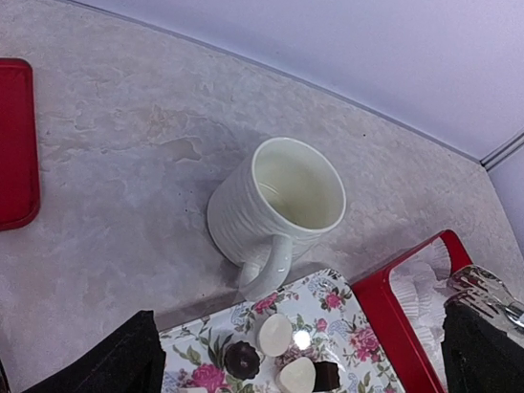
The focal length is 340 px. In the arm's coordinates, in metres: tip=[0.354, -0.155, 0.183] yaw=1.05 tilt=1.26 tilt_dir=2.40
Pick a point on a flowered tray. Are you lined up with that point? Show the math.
Flowered tray: pixel (333, 331)
Going straight down, the gripper lands at: (172, 371)
Error right in the image ≈ 0.147 m
Error up in the image ≈ 0.054 m
Image right, in the arm's axes = (cos(yaw), sin(yaw)) = (cos(1.05), sin(1.05)) = (0.498, 0.867)
Image up, in the arm's axes = (-sin(yaw), cos(yaw)) = (-0.867, 0.498)
Move = error right × image right + error up × image up = 0.147 × (0.498, 0.867) + 0.054 × (-0.867, 0.498) = (0.026, 0.154) m
New position = tip + move = (0.354, -0.155) + (0.026, 0.154) = (0.380, -0.001) m
Distance to move = √(0.026² + 0.154²) = 0.156 m
Lined up (within 0.02 m)? 0.156 ≥ 0.02, so no
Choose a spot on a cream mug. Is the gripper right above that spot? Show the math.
Cream mug: pixel (282, 199)
Going straight down, the gripper lands at: (172, 371)
Error right in the image ≈ 0.074 m
Error up in the image ≈ 0.169 m
Image right, in the arm's axes = (cos(yaw), sin(yaw)) = (cos(1.05), sin(1.05)) = (0.498, 0.867)
Image up, in the arm's axes = (-sin(yaw), cos(yaw)) = (-0.867, 0.498)
Move = error right × image right + error up × image up = 0.074 × (0.498, 0.867) + 0.169 × (-0.867, 0.498) = (-0.110, 0.148) m
New position = tip + move = (0.354, -0.155) + (-0.110, 0.148) = (0.244, -0.007) m
Distance to move = √((-0.110)² + 0.148²) = 0.184 m
Lined up (within 0.02 m)? 0.184 ≥ 0.02, so no
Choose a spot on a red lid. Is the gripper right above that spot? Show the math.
Red lid: pixel (14, 173)
Going straight down, the gripper lands at: (172, 371)
Error right in the image ≈ -0.166 m
Error up in the image ≈ 0.112 m
Image right, in the arm's axes = (cos(yaw), sin(yaw)) = (cos(1.05), sin(1.05)) = (0.498, 0.867)
Image up, in the arm's axes = (-sin(yaw), cos(yaw)) = (-0.867, 0.498)
Move = error right × image right + error up × image up = -0.166 × (0.498, 0.867) + 0.112 × (-0.867, 0.498) = (-0.180, -0.088) m
New position = tip + move = (0.354, -0.155) + (-0.180, -0.088) = (0.174, -0.243) m
Distance to move = √((-0.180)² + (-0.088)²) = 0.200 m
Lined up (within 0.02 m)? 0.200 ≥ 0.02, so no
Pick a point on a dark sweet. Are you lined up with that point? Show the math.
Dark sweet: pixel (242, 360)
Going straight down, the gripper lands at: (172, 371)
Error right in the image ≈ 0.047 m
Error up in the image ≈ 0.015 m
Image right, in the arm's axes = (cos(yaw), sin(yaw)) = (cos(1.05), sin(1.05)) = (0.498, 0.867)
Image up, in the arm's axes = (-sin(yaw), cos(yaw)) = (-0.867, 0.498)
Move = error right × image right + error up × image up = 0.047 × (0.498, 0.867) + 0.015 × (-0.867, 0.498) = (0.010, 0.048) m
New position = tip + move = (0.354, -0.155) + (0.010, 0.048) = (0.364, -0.107) m
Distance to move = √(0.010² + 0.048²) = 0.049 m
Lined up (within 0.02 m)? 0.049 ≥ 0.02, so no
